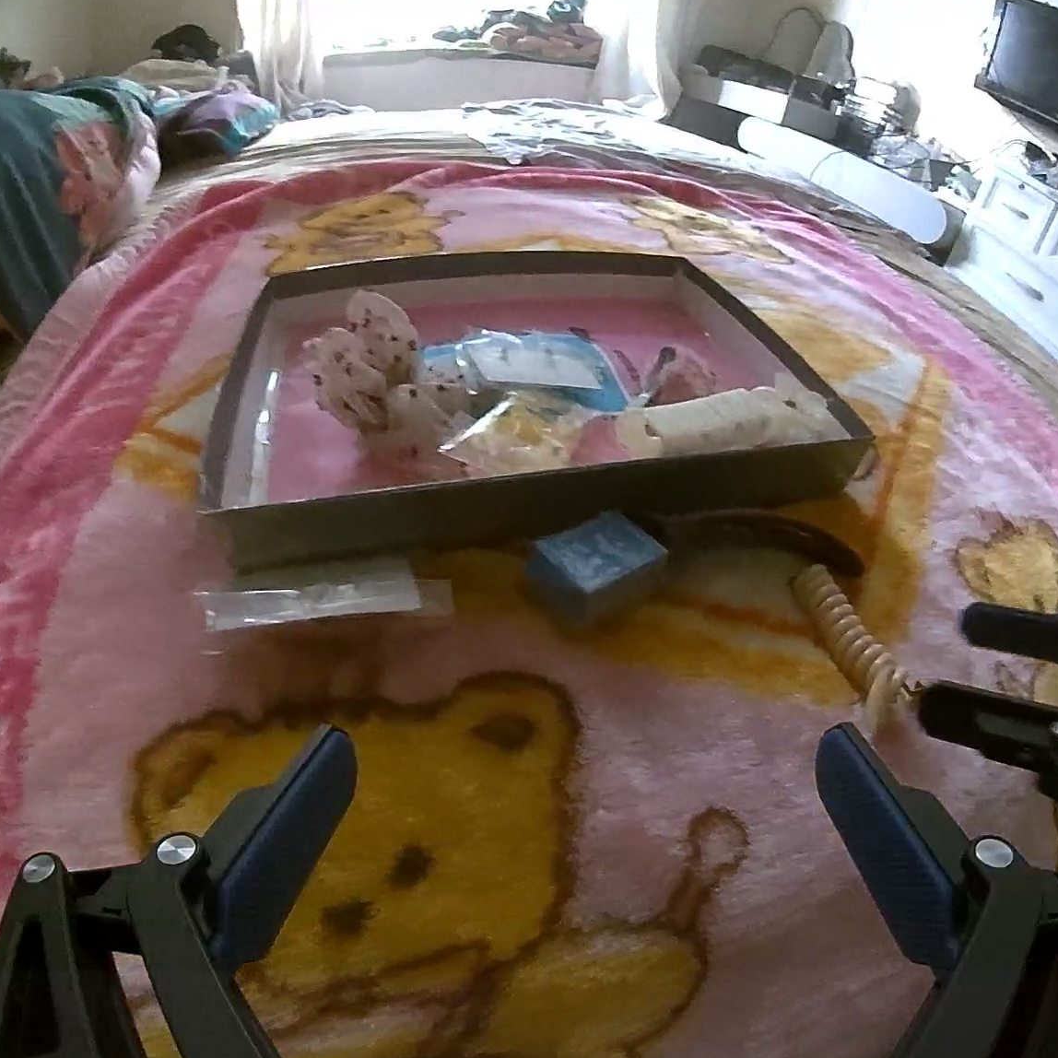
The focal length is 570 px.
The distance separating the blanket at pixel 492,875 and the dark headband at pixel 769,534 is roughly eighteen centimetres.
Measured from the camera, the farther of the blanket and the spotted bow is the spotted bow.
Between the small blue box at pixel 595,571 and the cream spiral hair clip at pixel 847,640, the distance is ten centimetres.
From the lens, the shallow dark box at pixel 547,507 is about twenty-one centimetres away.
